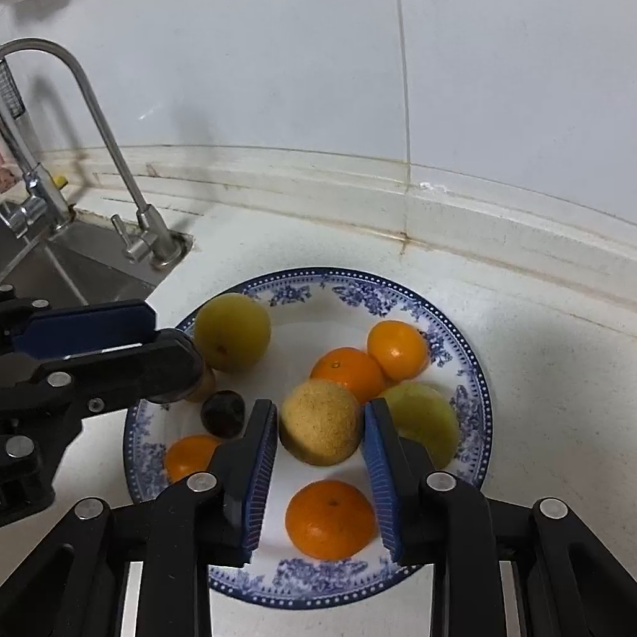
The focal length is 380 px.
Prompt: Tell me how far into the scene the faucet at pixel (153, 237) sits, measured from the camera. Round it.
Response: It's about 13 in away.

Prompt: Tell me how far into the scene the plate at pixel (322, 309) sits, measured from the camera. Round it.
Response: It's about 10 in away.

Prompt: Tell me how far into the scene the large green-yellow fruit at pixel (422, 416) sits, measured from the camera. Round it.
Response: It's about 6 in away.

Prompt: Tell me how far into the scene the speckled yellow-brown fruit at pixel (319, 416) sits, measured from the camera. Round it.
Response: It's about 4 in away.

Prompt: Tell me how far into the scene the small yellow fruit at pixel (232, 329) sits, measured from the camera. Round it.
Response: It's about 9 in away.

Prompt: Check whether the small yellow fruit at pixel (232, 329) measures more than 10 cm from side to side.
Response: no

